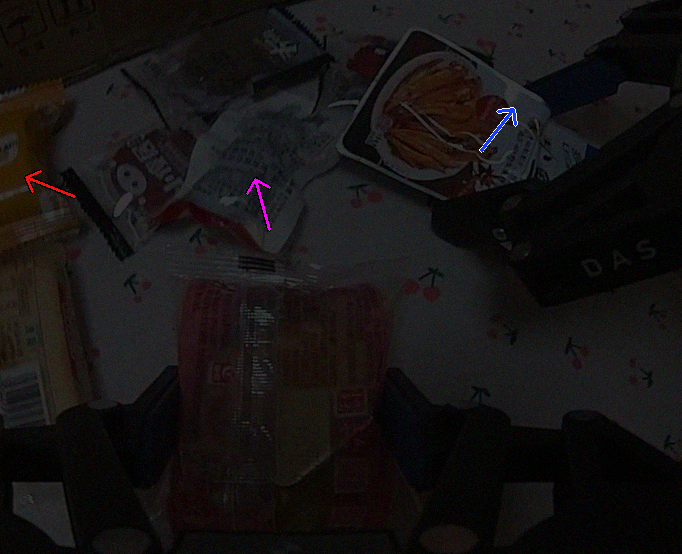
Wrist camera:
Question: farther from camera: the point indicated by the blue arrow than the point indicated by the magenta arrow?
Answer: yes

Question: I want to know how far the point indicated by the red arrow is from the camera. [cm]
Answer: Depth: 17.4 cm.

